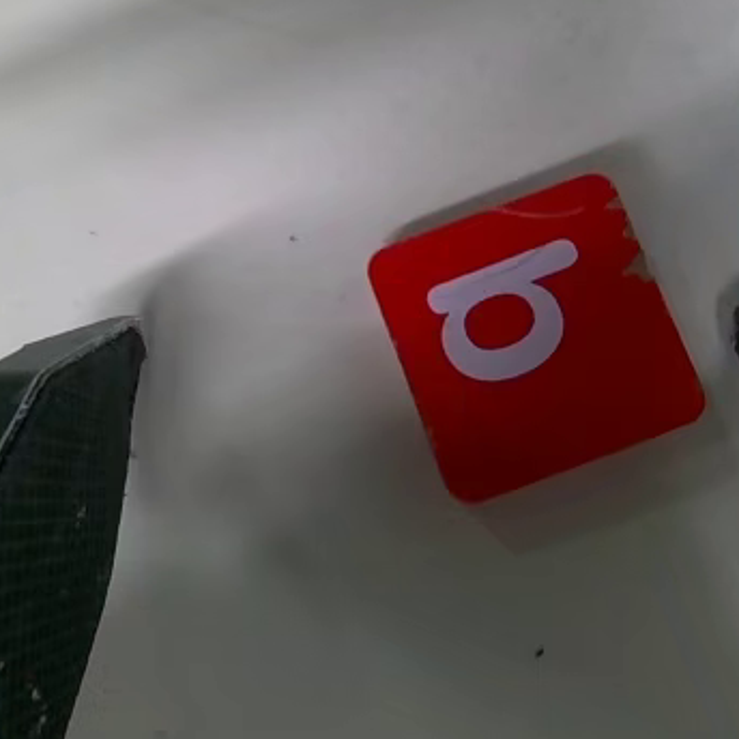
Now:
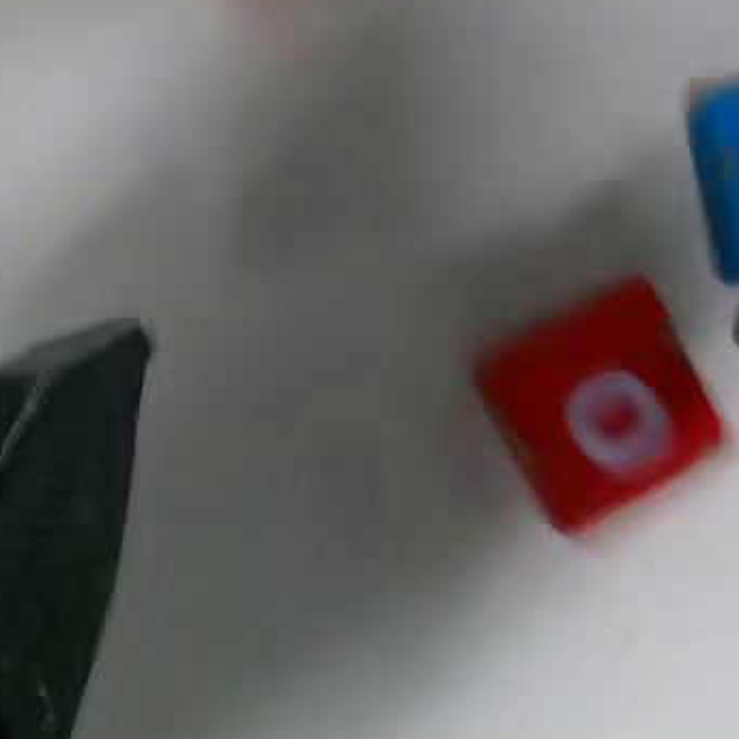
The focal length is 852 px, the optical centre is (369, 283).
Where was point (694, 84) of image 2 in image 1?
out of view
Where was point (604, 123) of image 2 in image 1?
[646, 49]
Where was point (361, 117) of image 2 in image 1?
[344, 2]
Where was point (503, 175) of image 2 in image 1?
[506, 92]
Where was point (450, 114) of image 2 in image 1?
[452, 14]
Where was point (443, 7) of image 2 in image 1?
out of view
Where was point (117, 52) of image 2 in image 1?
out of view
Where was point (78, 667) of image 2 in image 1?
on the gripper
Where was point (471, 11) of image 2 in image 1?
out of view
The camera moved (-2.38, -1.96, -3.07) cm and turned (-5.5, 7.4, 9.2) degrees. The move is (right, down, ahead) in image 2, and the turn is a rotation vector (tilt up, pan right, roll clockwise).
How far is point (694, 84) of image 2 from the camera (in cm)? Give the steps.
Same point in image 1: out of view, so can't triangulate
Depth ≈ 14.7 cm
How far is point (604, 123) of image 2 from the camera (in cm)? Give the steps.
Same point in image 1: (646, 49)
Lens distortion: small
Corrected for the turn = (646, 49) rotated by (5.5, -7.4, -9.2) degrees = (489, -66)
Shift in y = -66 − 123 = -189 px
Pixels from centre = -66 − 283 = -349 px
Depth = (focal length × move down − pixels from centre × move ahead) / shift = (852 × (-1.96) − (-349) × (-3.07)) / (-189) = (-1669.92 − 1071.43) / (-189) = -2741.35 / (-189) = 14.5 cm
